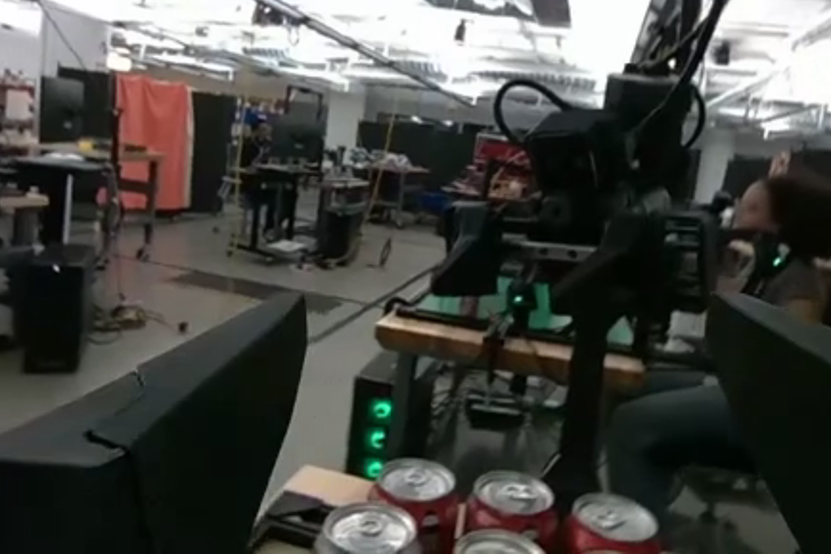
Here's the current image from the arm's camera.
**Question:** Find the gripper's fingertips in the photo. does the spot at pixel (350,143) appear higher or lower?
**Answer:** The spot at pixel (350,143) is higher in the photo.

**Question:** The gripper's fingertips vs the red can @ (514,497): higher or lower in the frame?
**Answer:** The gripper's fingertips are higher in the frame.

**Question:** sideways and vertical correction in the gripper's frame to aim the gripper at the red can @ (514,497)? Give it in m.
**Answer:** Go 0.029m right and 0.274m down.

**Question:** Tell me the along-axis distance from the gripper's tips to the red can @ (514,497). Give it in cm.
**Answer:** Still 23.8cm.

